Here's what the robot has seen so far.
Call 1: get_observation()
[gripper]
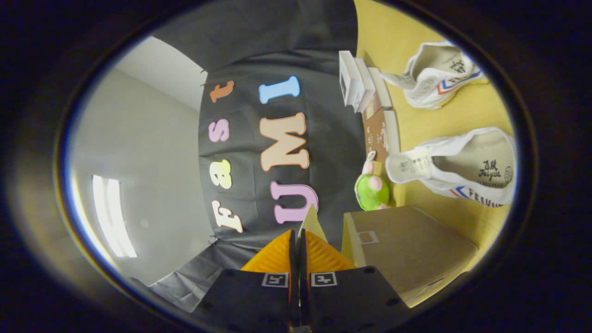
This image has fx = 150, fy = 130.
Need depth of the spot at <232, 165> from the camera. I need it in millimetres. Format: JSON {"result_mm": 1102}
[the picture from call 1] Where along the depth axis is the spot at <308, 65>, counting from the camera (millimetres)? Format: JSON {"result_mm": 806}
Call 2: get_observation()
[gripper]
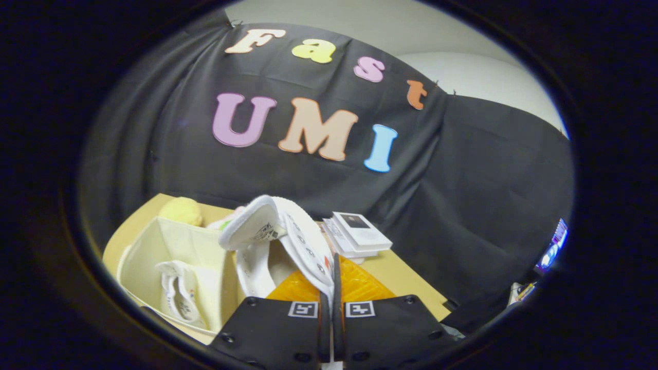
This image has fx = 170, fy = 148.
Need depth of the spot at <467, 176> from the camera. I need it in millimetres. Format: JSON {"result_mm": 812}
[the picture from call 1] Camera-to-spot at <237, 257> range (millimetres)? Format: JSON {"result_mm": 1105}
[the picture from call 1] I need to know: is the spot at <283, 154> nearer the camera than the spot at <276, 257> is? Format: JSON {"result": false}
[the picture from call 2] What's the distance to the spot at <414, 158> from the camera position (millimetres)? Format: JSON {"result_mm": 1035}
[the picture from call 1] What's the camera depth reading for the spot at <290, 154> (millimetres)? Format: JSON {"result_mm": 977}
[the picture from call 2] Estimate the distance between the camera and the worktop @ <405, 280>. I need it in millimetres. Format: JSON {"result_mm": 531}
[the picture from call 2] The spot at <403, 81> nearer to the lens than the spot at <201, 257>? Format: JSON {"result": false}
